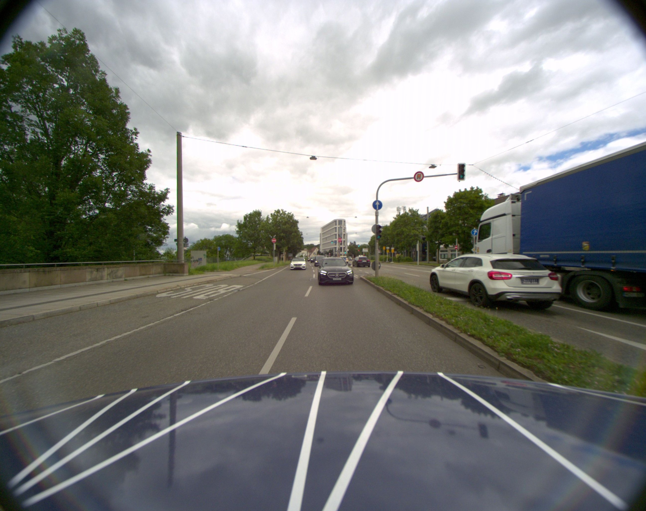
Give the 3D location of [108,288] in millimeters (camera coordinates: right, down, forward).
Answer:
(-10140, 1426, 10675)

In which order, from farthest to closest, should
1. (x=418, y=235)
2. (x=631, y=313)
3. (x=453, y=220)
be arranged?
(x=418, y=235) > (x=453, y=220) > (x=631, y=313)

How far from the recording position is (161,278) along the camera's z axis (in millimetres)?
15358

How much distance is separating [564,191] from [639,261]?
8.81 ft

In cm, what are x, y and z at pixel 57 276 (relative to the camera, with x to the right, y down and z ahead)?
(-1133, 78, 964)

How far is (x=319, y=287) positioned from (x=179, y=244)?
12.4 metres

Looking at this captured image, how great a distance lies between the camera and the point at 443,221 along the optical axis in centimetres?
3738

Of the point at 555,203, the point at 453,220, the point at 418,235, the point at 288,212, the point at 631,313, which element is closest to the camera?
the point at 631,313

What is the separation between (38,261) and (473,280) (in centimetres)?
2154

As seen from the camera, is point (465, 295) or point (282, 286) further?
point (282, 286)

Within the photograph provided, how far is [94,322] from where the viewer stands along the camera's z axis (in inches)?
238

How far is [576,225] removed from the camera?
21.1ft

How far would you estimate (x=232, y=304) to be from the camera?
27.6 ft

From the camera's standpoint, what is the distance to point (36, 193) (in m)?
13.2

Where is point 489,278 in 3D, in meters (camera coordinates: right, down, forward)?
(4.32, 0.54, 5.94)

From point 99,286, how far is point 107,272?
0.75m

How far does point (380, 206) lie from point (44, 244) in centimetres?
1750

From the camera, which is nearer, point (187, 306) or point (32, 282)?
point (187, 306)

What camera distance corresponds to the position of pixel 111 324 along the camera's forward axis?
5.84 meters

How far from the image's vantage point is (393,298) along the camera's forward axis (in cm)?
803

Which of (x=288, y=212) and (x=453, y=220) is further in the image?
(x=288, y=212)

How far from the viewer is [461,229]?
3158cm

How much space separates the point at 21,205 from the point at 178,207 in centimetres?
756
